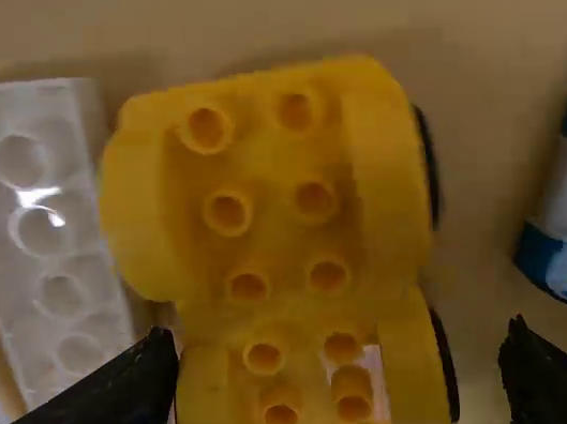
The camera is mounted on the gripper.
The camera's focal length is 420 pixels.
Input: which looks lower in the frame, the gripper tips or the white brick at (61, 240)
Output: the gripper tips
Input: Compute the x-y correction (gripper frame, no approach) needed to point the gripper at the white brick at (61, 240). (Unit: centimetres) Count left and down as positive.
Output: (5.9, -2.5)
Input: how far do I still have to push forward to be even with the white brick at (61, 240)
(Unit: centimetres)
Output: 0.7
